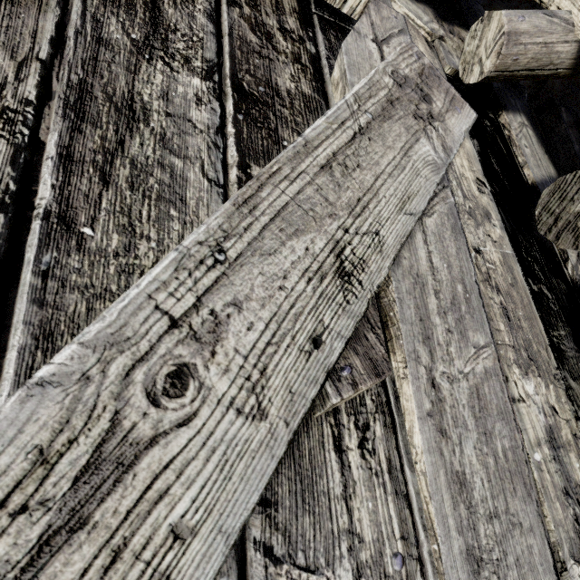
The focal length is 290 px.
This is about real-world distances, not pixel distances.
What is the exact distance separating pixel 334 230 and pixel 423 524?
105cm

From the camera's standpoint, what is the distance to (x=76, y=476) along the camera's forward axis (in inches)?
22.6

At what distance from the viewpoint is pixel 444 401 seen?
3.71ft

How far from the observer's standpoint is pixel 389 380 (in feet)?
3.72

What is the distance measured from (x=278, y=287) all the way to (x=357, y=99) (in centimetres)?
96

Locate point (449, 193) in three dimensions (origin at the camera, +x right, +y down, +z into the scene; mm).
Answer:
(853, -515, 1547)

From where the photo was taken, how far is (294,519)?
0.84 meters

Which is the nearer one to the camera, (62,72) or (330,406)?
(330,406)

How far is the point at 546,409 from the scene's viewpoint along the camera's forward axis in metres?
1.43

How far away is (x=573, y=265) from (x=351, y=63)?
6.67ft

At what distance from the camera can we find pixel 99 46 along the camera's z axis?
3.64 feet

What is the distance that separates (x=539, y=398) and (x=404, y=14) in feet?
9.44

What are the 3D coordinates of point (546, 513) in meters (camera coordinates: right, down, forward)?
(1.05, 0.92, 1.19)

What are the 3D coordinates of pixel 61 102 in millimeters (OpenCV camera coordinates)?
(-769, -629, 975)

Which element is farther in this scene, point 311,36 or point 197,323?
point 311,36

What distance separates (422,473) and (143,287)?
3.61 ft

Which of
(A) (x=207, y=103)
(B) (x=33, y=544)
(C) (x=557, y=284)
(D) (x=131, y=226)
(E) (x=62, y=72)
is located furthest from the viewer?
(C) (x=557, y=284)

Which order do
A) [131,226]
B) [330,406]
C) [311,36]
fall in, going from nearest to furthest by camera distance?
[330,406], [131,226], [311,36]

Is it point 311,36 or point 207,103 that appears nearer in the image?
point 207,103

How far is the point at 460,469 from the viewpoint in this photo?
107 centimetres

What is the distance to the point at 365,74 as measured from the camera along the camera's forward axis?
1.55 metres

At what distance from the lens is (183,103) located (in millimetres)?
1182

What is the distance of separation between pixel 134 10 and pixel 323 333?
158 cm
